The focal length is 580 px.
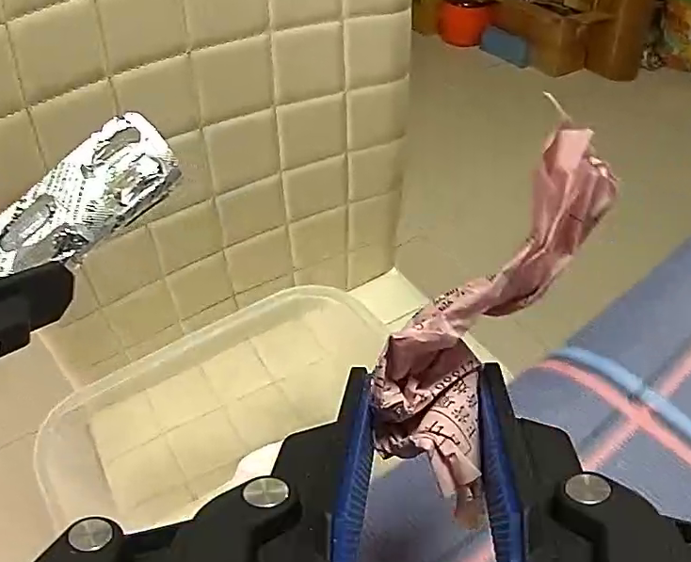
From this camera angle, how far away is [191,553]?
67 millimetres

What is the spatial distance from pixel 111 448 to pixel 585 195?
532mm

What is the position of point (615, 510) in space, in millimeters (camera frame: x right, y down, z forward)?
(35, 32, 67)

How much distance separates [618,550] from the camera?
6.0cm

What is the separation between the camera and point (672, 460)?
178 millimetres

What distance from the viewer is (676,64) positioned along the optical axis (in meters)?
2.063

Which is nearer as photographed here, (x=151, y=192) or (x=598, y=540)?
(x=598, y=540)

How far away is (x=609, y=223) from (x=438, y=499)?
56.04 inches

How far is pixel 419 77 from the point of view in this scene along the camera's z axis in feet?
6.418

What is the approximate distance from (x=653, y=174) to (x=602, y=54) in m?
0.689

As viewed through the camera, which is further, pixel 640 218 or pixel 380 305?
pixel 640 218

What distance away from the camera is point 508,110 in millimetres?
1809

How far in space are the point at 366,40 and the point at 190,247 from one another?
231 millimetres

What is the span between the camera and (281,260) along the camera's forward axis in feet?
1.854

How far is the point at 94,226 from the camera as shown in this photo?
15.8 centimetres

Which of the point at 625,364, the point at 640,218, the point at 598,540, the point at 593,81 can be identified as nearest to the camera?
the point at 598,540

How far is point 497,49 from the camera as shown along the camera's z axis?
2083 millimetres

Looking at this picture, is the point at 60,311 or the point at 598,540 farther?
the point at 60,311

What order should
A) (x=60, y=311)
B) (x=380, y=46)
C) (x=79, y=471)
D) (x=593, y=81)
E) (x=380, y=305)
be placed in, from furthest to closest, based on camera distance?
(x=593, y=81) → (x=380, y=305) → (x=380, y=46) → (x=79, y=471) → (x=60, y=311)

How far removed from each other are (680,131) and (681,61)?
56.7 cm

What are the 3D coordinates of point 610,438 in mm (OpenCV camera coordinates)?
(94, 59, 188)

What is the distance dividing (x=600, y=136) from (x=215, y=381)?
158.4 cm

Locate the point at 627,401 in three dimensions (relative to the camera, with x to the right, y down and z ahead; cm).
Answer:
(10.5, 4.7, 19.7)
